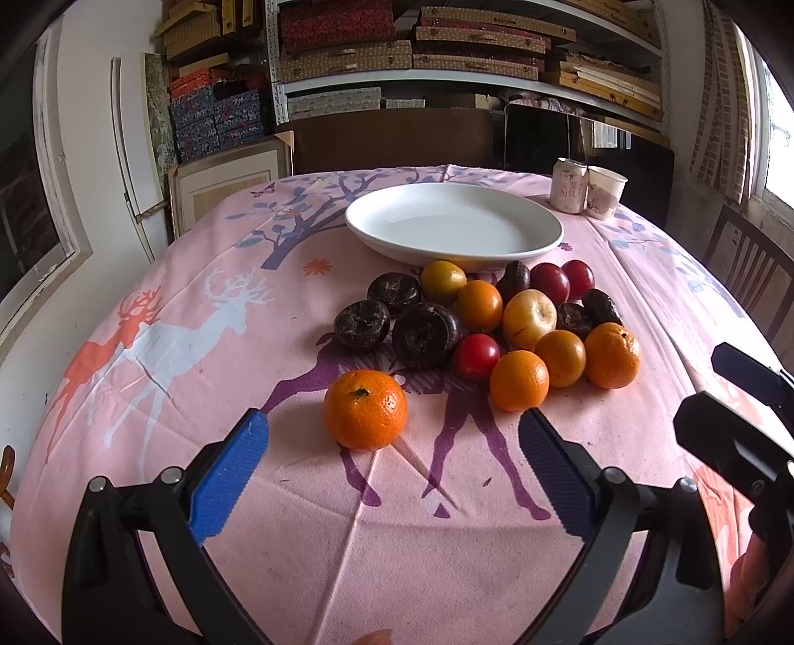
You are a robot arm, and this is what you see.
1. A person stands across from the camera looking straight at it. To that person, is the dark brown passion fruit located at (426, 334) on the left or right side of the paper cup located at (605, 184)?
Right.
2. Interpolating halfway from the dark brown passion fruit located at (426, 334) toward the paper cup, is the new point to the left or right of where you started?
Right.
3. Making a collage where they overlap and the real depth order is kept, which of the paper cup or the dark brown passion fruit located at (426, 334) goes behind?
The paper cup.
